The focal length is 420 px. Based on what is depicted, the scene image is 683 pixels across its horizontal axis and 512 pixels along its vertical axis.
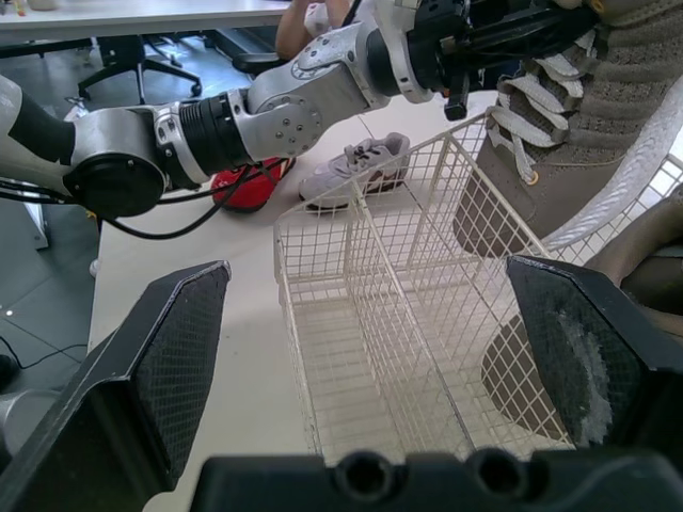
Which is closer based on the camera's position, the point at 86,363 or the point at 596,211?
the point at 86,363

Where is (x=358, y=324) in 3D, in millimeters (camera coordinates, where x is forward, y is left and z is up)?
(407, -13, -68)

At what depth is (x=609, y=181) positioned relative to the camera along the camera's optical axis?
9.18 inches

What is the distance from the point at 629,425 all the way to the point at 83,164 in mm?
317

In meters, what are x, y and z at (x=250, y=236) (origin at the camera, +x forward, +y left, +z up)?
(0.471, 0.107, 0.022)

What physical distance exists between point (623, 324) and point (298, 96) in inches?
10.56

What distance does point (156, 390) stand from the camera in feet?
0.209

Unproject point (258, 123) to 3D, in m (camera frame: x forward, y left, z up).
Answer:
(0.296, 0.061, 0.094)

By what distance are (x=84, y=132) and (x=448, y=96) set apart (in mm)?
249

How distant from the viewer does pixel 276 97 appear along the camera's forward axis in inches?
11.40

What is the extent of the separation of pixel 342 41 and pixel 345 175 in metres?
0.240

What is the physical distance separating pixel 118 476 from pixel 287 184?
50.4cm

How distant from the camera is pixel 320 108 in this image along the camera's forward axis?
298mm

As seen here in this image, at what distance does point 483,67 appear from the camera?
24.7 centimetres

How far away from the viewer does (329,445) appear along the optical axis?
321 mm

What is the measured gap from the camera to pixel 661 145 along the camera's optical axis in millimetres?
215

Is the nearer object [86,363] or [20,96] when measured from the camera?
[86,363]

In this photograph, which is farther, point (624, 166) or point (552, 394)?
point (624, 166)

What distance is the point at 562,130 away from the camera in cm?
22.6

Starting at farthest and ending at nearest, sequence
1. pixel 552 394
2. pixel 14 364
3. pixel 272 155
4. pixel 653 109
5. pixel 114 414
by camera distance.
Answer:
pixel 14 364
pixel 272 155
pixel 653 109
pixel 552 394
pixel 114 414

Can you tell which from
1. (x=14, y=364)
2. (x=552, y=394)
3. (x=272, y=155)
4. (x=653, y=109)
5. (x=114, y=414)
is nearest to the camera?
(x=114, y=414)

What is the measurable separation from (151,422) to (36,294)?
137.3 cm

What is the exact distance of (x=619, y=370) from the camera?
2.46 inches
